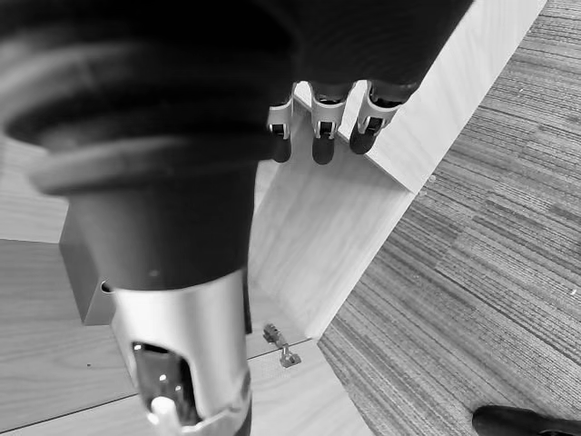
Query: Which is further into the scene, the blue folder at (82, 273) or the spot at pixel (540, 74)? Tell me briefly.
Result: The spot at pixel (540, 74), it's more distant.
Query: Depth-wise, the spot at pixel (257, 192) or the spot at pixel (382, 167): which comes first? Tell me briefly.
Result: the spot at pixel (382, 167)
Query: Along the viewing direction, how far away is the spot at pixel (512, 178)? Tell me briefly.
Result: About 512 mm from the camera.
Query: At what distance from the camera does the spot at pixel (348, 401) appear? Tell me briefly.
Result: Depth: 575 mm.
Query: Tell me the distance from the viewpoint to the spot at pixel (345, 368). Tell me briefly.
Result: Maybe 660 mm.
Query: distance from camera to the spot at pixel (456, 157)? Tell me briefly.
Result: Depth: 577 mm.
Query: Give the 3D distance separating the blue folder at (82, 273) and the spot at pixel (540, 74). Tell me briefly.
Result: Close to 875 mm.
